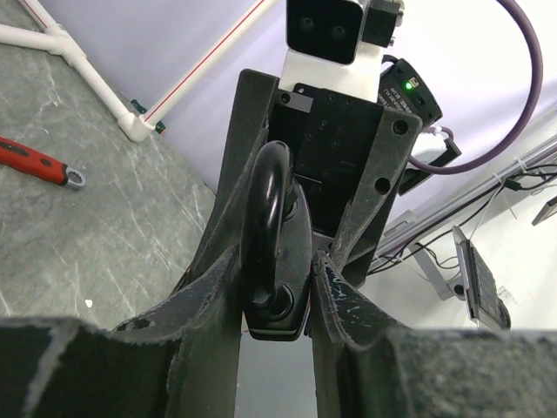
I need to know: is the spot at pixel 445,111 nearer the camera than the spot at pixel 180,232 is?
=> nope
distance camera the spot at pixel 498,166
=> 811 millimeters
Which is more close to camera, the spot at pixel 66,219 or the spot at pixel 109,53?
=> the spot at pixel 66,219
